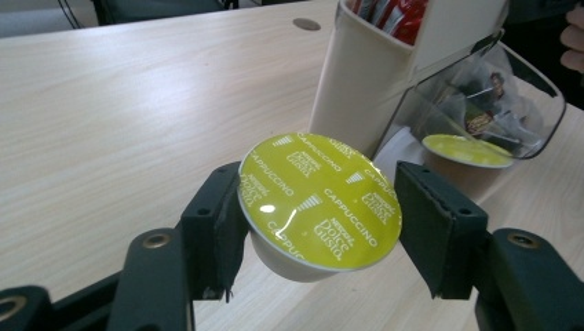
How far away does the spot at pixel (x=83, y=105) sit from the point where this was shot? roughly 28.0 centimetres
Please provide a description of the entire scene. A black two-fingered gripper grasps a coffee capsule with a printed yellow-green lid over a light wood-grain tabletop. Behind it stands a cream-coloured container with red packets inside, with a transparent compartment of wrapped items attached to its side. Another capsule with a similar lid is visible beneath the transparent compartment.
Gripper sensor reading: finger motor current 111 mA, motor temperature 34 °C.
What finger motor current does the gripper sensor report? The reported finger motor current is 111 mA.
Is the spot at pixel (x=105, y=208) less than 10 centimetres from the camera? (Y/N) N
The point at (x=365, y=83) — depth? roughly 20.0 centimetres
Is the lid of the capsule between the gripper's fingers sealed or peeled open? The lid of the capsule is sealed.
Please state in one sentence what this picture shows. The picture shows a black gripper holding a cappuccino capsule with a yellow-green lid above a light wooden table.
Distance from the point at (x=365, y=83) to the capsule at (x=320, y=200)? roughly 13.7 centimetres
